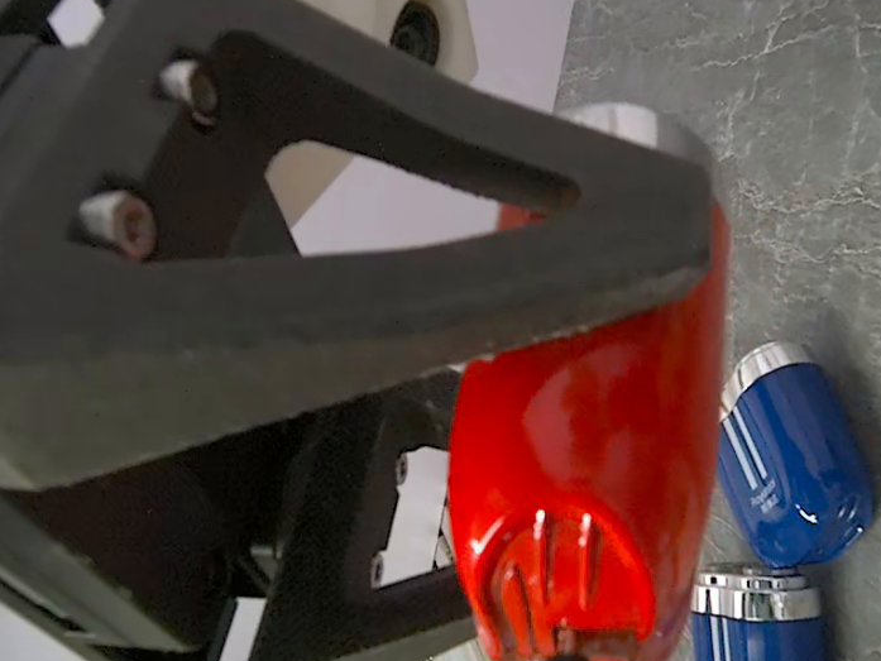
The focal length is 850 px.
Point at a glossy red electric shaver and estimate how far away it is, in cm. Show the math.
Location: (582, 439)
Edges: (453, 428), (715, 446)
Apparent span = sqrt((715 - 453)^2 + (446 - 428)^2) = 263 px
Physical span: about 3.2 cm
Distance = focal length * physical span / apparent span = 850 * 3.2 / 263 = 10.3 cm
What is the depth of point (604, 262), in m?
0.094
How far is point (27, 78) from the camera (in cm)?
10.0
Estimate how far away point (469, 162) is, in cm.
10.6
